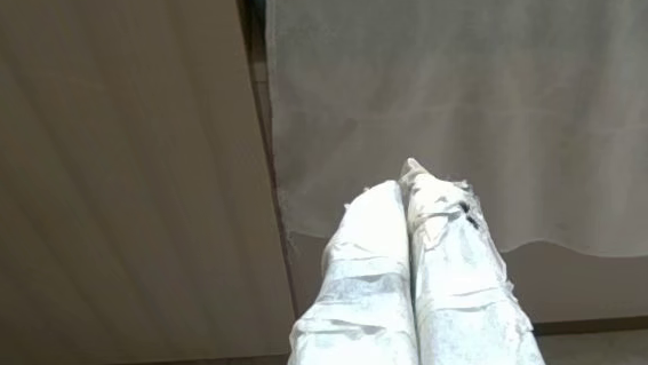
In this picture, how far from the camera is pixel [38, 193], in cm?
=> around 47.6 cm
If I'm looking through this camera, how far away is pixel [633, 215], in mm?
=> around 516 mm
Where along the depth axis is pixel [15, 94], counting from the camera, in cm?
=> around 40.4 cm
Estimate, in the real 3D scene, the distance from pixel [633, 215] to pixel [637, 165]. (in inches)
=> around 2.3 in
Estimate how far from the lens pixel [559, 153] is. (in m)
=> around 0.467 m
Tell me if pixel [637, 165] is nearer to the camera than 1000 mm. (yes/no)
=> yes
